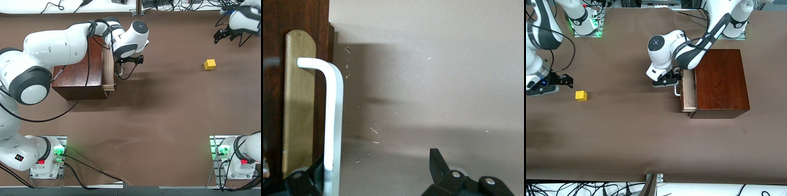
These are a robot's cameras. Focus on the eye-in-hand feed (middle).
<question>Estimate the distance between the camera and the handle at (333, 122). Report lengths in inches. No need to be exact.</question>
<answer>4in</answer>
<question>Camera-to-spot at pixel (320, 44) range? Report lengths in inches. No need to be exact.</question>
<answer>6in</answer>
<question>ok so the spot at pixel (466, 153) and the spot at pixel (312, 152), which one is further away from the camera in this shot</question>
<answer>The spot at pixel (466, 153)</answer>
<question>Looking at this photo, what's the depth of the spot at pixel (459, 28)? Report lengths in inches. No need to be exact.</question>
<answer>9in</answer>
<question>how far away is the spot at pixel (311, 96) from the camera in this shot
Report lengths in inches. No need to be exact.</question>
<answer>6in</answer>
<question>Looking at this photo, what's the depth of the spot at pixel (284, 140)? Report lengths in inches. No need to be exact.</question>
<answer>5in</answer>
